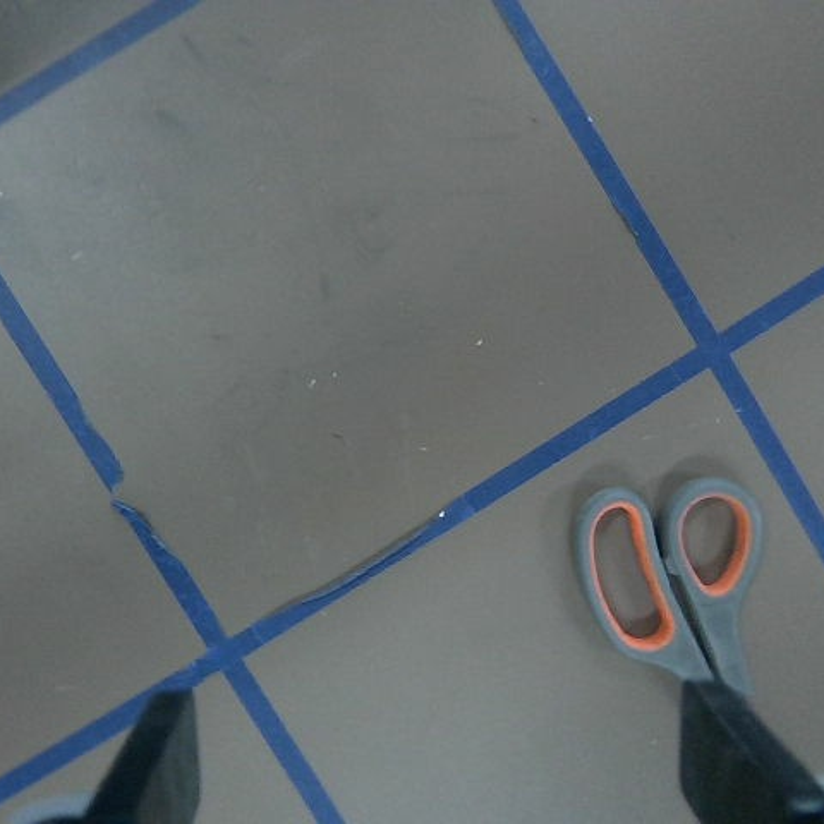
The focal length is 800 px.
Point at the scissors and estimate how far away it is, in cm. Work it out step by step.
Pixel: (692, 639)
Edge pixels: (578, 573), (748, 588)
Span in pixels = √((748 − 578)² + (588 − 573)²) = 171 px
Physical span ≈ 7.0 cm
Depth = focal length × physical span / span in pixels = 800 × 7.0 / 171 = 32.7 cm
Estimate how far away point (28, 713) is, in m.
0.33
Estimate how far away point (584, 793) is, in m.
0.34
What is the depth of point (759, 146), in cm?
32.9
